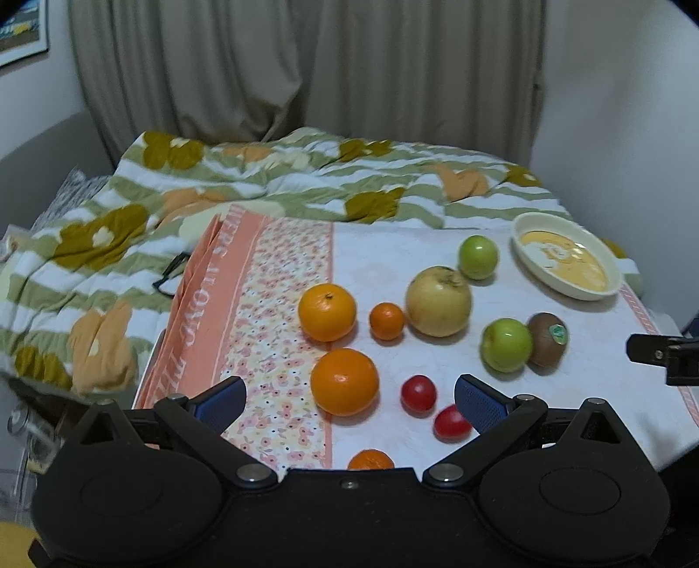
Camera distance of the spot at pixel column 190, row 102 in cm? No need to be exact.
109 cm
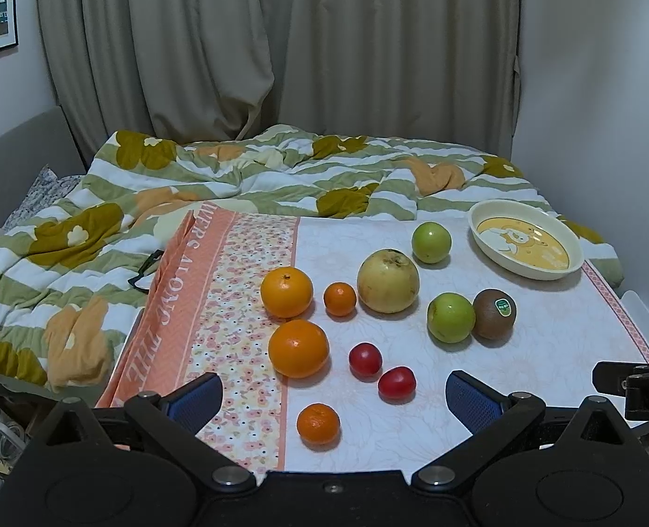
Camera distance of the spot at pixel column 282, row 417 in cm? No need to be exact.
29 cm
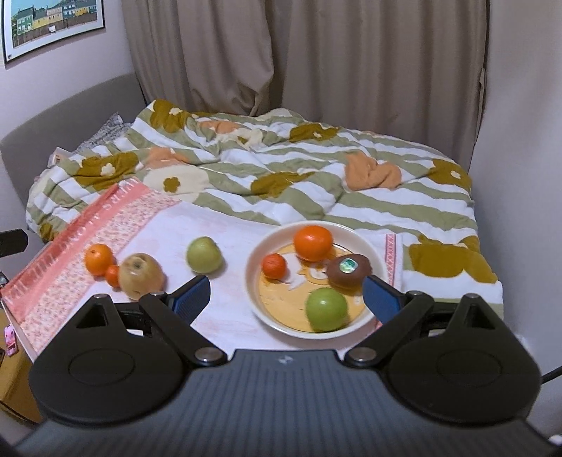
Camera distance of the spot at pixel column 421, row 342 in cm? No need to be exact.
6 cm
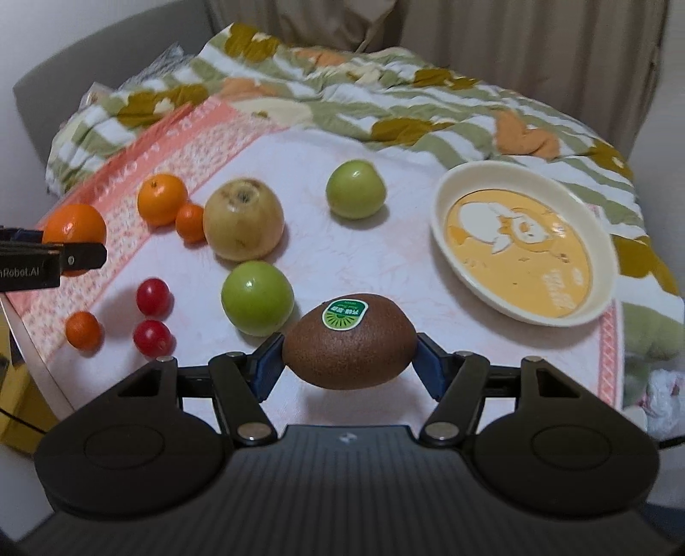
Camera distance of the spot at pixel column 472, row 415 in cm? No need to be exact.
6 cm
